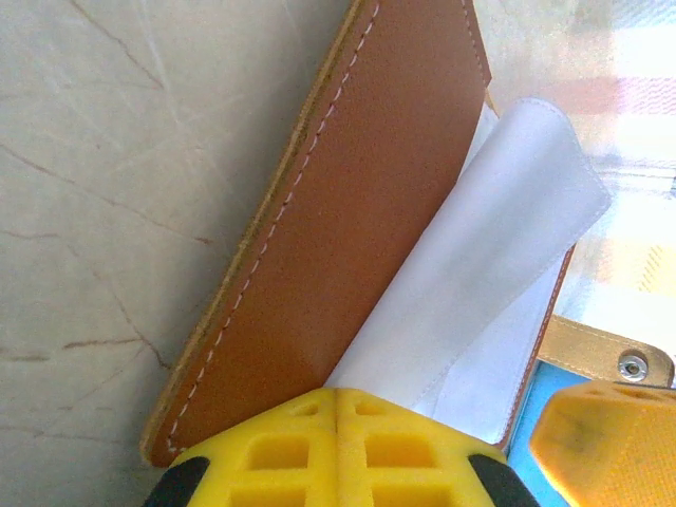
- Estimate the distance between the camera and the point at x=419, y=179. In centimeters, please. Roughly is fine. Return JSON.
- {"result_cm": 10}
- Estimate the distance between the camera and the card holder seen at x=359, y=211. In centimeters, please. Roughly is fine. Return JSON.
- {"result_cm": 9}
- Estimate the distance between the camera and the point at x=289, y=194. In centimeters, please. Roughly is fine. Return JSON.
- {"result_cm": 7}
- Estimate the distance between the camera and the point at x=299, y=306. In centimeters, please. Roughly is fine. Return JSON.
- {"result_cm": 8}
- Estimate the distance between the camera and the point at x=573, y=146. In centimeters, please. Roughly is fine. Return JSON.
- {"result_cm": 10}
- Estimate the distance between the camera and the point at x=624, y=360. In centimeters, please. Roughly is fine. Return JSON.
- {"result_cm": 15}
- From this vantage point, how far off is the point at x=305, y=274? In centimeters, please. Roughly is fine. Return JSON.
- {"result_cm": 8}
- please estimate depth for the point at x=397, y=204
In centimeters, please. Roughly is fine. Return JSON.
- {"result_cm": 10}
